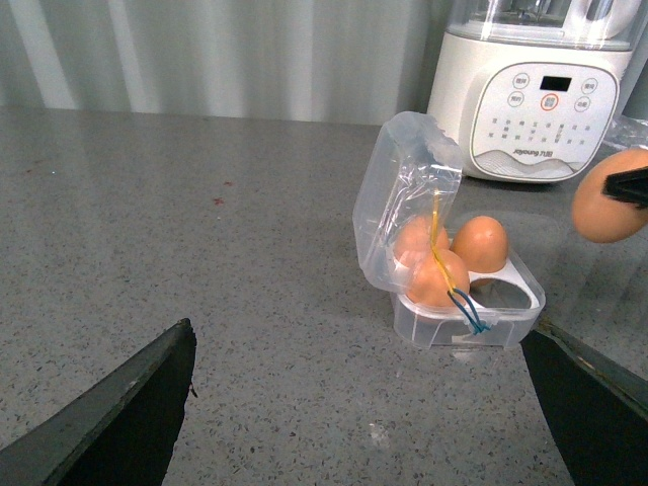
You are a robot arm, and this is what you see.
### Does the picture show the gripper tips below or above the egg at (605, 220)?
below

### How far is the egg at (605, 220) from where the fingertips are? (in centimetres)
22.1

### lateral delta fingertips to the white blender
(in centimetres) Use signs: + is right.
+21.1

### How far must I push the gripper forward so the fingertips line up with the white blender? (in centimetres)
38.6

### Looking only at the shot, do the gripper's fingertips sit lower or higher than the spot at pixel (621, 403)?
higher

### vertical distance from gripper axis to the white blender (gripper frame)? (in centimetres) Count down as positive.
-2.1

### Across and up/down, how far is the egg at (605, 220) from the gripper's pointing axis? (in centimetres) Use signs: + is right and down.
+16.4, +3.8

